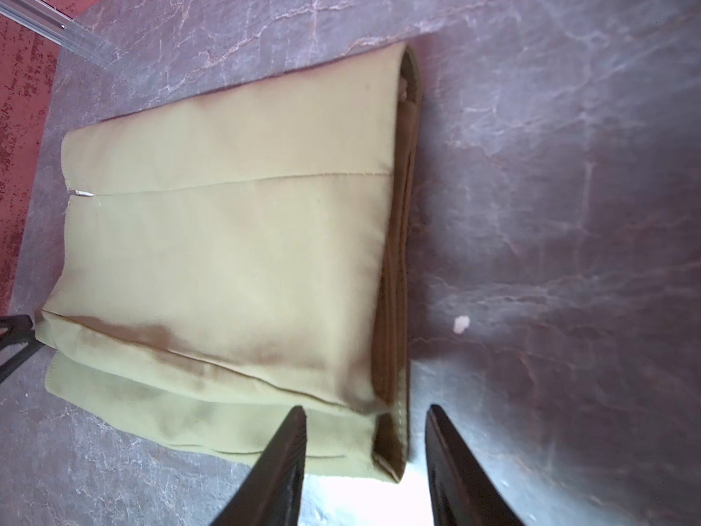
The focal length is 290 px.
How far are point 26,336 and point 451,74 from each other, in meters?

Around 0.430 meters, point to point.

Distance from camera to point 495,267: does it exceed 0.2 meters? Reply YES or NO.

NO.

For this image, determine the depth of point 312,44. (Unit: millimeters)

Roughly 178 millimeters.

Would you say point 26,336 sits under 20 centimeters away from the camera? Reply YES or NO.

NO.

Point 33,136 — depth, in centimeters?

I'd estimate 51.5 centimeters.

